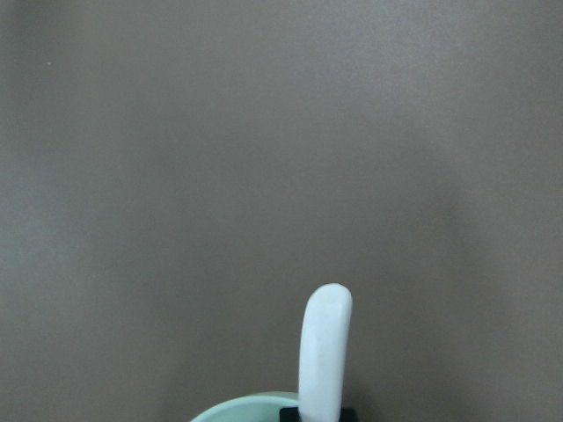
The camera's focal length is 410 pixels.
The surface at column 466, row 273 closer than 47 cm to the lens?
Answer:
Yes
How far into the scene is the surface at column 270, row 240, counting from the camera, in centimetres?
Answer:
I'd estimate 25.3 cm.
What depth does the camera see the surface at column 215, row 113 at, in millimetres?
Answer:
I'd estimate 275 mm.
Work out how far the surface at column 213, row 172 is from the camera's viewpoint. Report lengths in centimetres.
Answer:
Roughly 27.1 cm.
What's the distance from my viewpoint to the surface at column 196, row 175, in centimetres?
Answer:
Around 27.4 cm.
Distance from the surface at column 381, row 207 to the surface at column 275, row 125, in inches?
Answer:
About 3.3 in, straight-line.
